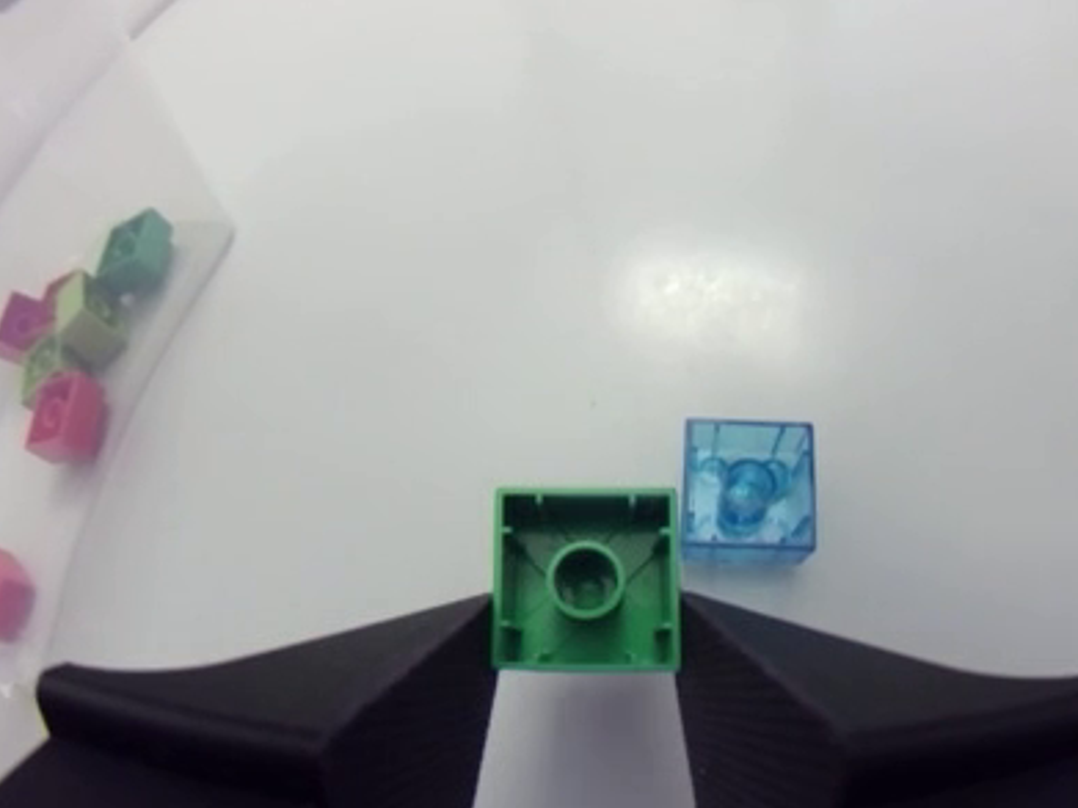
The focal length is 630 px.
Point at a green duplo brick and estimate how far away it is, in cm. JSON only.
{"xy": [588, 602], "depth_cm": 10.7}
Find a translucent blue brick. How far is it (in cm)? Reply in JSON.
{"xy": [748, 459], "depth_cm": 14.7}
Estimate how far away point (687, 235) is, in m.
0.200
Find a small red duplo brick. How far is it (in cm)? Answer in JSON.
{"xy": [67, 428], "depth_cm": 17.8}
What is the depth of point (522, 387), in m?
0.186
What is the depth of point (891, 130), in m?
0.208
